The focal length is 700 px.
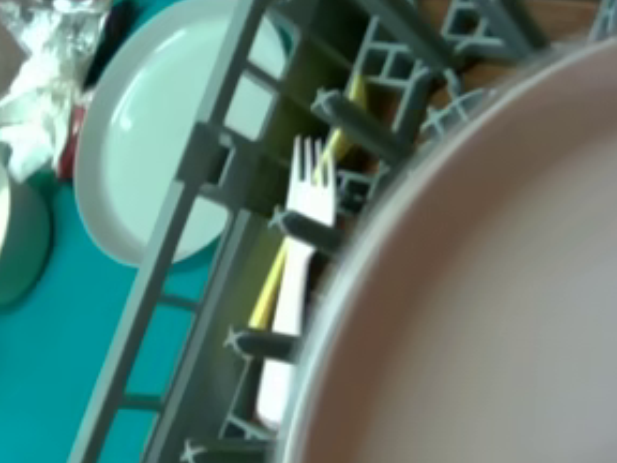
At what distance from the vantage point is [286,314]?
0.343m

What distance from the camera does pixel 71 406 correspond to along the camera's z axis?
0.463 metres

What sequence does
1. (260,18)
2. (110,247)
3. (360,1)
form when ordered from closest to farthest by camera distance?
1. (260,18)
2. (360,1)
3. (110,247)

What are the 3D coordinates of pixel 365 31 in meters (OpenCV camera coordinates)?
(0.029, -0.107, 0.382)

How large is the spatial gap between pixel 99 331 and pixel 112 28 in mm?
232

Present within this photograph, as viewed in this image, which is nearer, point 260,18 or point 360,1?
point 260,18

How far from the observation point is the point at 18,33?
0.548 metres

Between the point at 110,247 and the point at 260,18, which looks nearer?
the point at 260,18

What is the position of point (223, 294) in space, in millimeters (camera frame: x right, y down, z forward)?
(-43, 32, 345)

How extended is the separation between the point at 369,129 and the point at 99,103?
10.36 inches

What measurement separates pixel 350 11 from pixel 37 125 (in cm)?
27.1

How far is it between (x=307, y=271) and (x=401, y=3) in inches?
5.21

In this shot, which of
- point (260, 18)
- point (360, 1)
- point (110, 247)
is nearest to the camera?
point (260, 18)

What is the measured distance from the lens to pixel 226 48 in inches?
12.54

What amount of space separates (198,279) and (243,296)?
0.081 meters

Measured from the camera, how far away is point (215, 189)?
1.067 feet

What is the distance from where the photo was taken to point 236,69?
31.8cm

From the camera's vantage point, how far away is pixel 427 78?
14.09 inches

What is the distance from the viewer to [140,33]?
19.15 inches

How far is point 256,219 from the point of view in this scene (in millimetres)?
347

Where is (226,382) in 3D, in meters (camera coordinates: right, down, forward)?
(-0.044, 0.080, 0.362)

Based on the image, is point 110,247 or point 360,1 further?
point 110,247

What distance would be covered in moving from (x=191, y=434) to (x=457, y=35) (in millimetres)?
241
